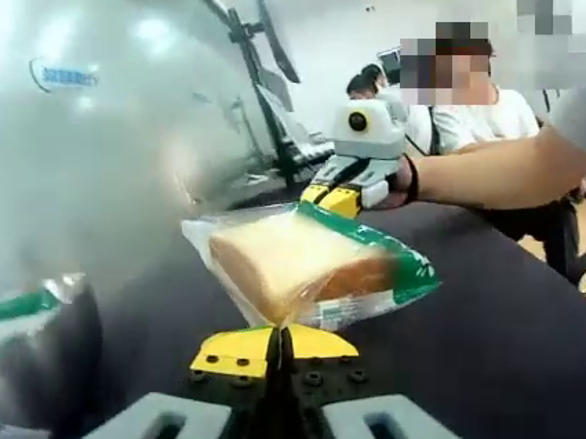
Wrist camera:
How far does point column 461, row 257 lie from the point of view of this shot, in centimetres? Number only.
30.9
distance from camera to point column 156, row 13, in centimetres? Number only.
99.1
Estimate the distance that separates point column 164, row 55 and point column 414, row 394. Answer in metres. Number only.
1.344
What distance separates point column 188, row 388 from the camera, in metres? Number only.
0.065
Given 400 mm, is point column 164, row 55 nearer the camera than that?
nope
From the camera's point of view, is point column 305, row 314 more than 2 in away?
yep
